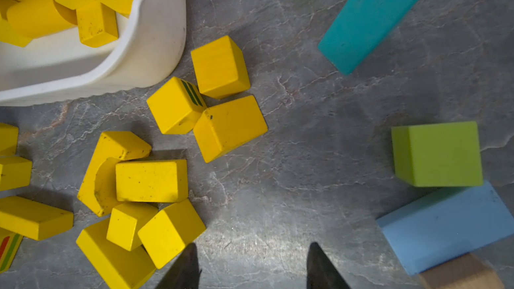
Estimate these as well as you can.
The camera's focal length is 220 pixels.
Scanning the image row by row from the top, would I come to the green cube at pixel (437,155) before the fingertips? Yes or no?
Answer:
yes
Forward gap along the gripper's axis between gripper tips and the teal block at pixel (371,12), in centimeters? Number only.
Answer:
7.9
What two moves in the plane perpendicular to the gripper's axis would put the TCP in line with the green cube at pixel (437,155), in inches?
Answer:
right 3.7; up 1.0
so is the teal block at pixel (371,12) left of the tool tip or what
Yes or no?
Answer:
no
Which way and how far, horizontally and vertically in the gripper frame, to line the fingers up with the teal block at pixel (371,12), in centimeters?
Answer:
right 6.7; up 8.8
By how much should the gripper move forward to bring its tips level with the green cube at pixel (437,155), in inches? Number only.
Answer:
1.4
